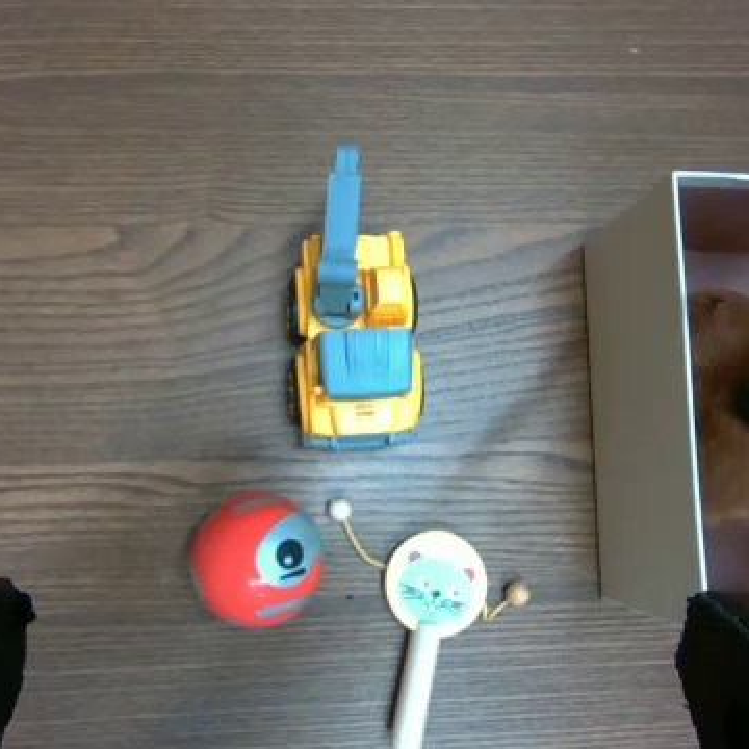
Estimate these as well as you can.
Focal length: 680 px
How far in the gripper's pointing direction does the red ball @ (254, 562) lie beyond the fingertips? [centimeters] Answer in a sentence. The gripper's remaining advance to be level with the red ball @ (254, 562) is 14.4 cm.
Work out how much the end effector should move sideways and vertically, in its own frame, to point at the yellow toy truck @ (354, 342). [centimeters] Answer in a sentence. The in-plane displacement from the gripper axis to the yellow toy truck @ (354, 342) amounts to 0.1 cm to the left and 4.0 cm down.
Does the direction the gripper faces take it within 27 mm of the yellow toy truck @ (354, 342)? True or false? False.
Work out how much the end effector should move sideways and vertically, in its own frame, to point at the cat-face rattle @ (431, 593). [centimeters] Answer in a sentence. To line the gripper up with the cat-face rattle @ (431, 593) in its own frame, it should move 3.7 cm to the right and 16.7 cm down.
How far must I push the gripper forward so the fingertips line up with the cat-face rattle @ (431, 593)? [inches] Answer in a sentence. Along the gripper's pointing direction, the cat-face rattle @ (431, 593) lies ahead of the fingertips by 7.0 in.
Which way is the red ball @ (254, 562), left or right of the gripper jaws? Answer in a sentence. Relative to the gripper, the red ball @ (254, 562) is on the left.
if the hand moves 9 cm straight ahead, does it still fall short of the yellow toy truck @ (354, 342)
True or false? True.
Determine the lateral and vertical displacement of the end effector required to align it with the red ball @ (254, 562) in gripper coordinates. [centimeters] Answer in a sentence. Aligning the claw with the red ball @ (254, 562) in the gripper frame takes 4.1 cm to the left and 11.8 cm down.
